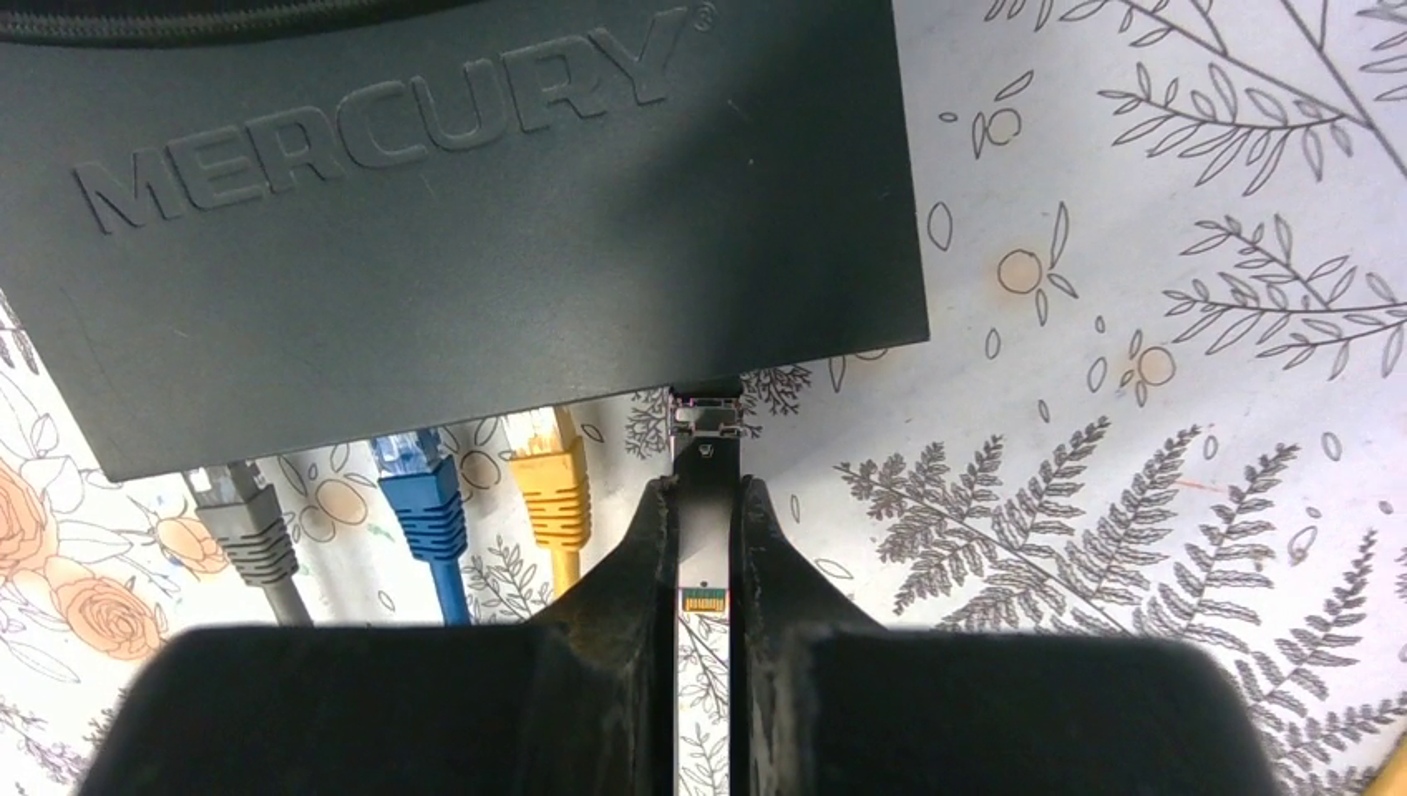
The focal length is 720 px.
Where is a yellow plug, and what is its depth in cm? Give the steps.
Position in the image: (550, 455)
Edge pixels: (528, 505), (588, 497)
Size in pixels = √((588 − 528)² + (505 − 497)²) = 61 px
Actual size ≈ 1.2 cm
Depth = focal length × actual size ÷ size in pixels = 720 × 1.2 ÷ 61 = 14.2 cm
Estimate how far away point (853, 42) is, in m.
0.098
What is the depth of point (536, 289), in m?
0.113
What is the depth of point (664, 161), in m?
0.105
